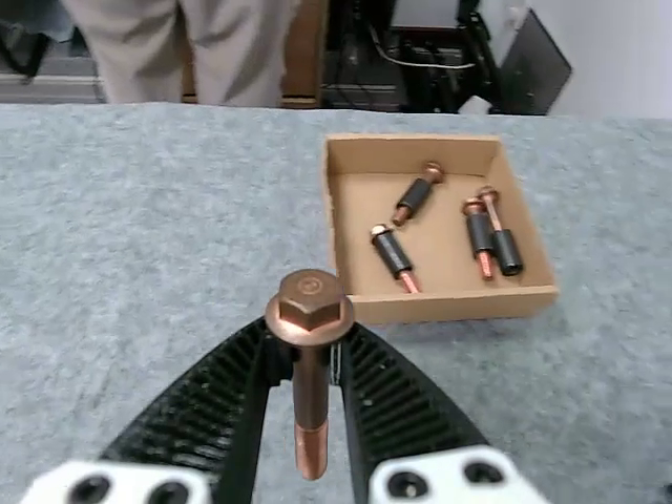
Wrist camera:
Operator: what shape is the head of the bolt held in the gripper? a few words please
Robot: hexagonal with a round flange
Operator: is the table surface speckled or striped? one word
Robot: speckled
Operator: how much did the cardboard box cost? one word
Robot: unknown
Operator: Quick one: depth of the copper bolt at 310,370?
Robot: 12.2 cm
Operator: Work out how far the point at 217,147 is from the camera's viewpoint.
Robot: 45.2 cm
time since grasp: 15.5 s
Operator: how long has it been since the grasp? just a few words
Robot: 15.5 seconds
